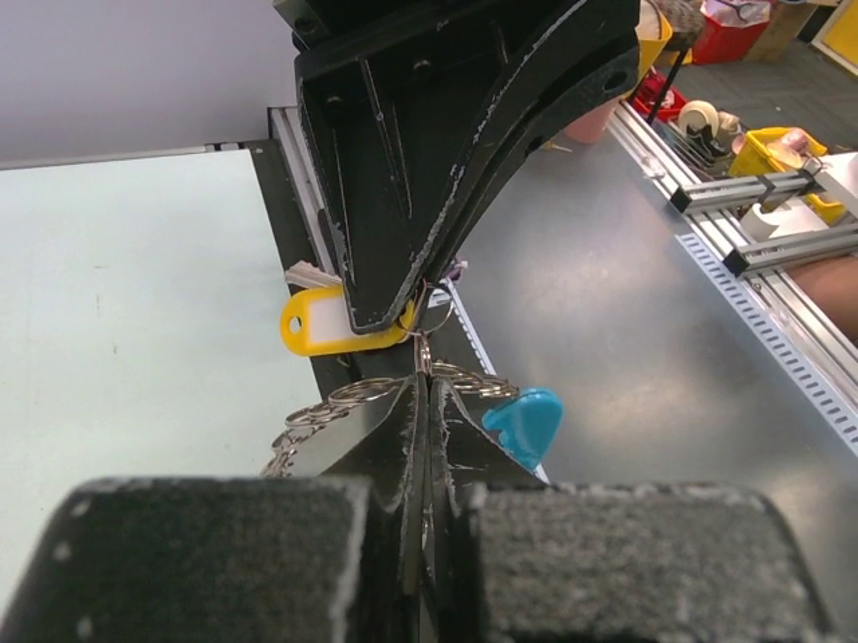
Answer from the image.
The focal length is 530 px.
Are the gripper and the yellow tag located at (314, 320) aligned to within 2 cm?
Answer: No
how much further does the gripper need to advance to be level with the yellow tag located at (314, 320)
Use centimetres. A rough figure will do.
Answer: The forward offset of the yellow tag located at (314, 320) from the gripper's fingertips along the tool axis is 2 cm.
